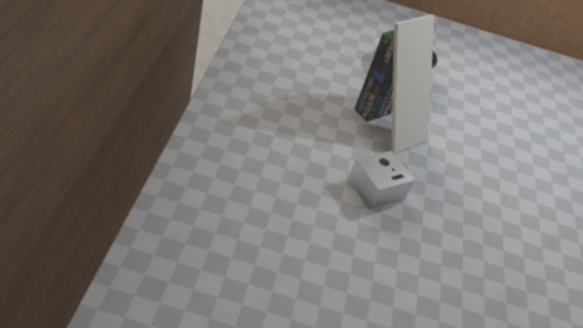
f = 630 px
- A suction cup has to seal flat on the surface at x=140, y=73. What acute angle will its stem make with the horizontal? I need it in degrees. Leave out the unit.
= 0
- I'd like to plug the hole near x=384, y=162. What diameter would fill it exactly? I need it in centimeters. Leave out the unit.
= 1.9
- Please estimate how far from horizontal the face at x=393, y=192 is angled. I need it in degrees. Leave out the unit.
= 90
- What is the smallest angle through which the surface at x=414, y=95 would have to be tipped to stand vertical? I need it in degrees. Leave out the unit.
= 25
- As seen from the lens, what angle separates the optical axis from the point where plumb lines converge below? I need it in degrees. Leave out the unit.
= 46
